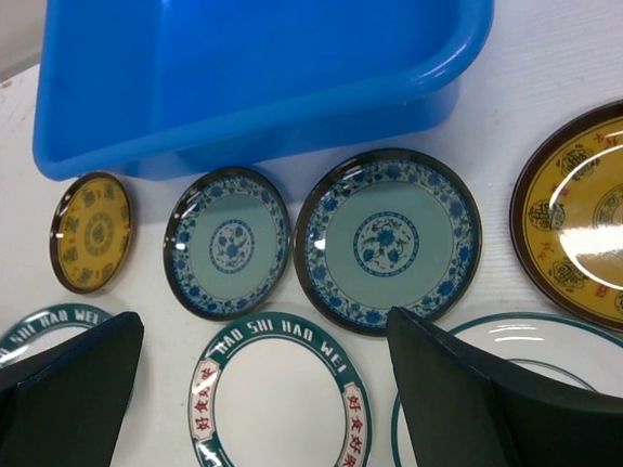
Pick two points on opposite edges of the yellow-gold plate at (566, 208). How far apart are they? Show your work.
Real size ≈ 12.3 cm
Edge pixels: (566, 125), (566, 309)
Size in the image = 309 − 125 = 184 px
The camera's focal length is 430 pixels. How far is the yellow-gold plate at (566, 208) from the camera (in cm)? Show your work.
Depth = focal length × real size / size in the image = 430 × 12.3 / 184 = 28.7 cm
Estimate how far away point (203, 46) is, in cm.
47.7
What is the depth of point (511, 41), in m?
0.32
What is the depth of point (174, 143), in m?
0.31
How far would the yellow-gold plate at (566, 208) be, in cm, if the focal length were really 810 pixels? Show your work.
Depth = focal length × real size / size in the image = 810 × 12.3 / 184 = 54.1 cm
